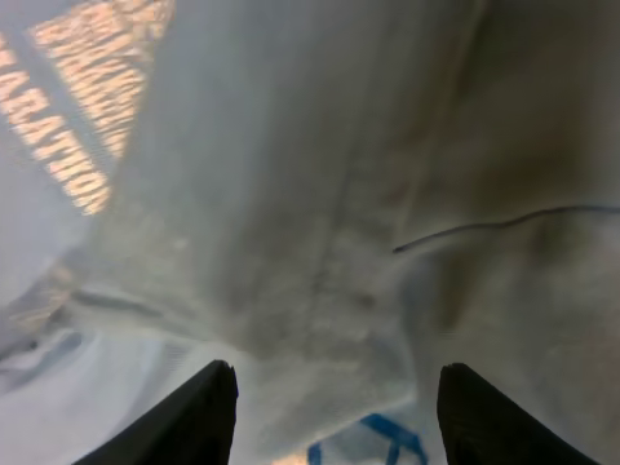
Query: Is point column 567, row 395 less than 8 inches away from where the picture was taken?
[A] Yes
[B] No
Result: A
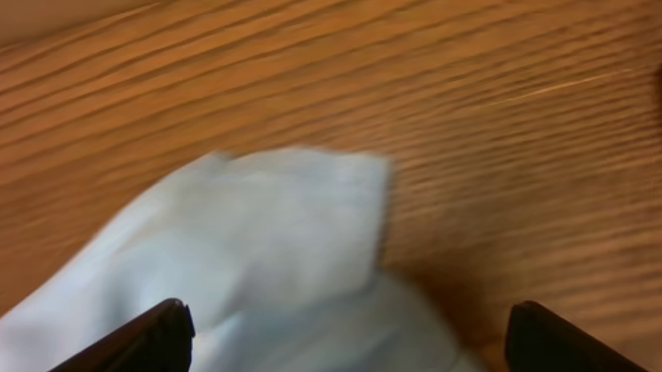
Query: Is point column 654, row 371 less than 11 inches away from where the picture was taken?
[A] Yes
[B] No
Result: A
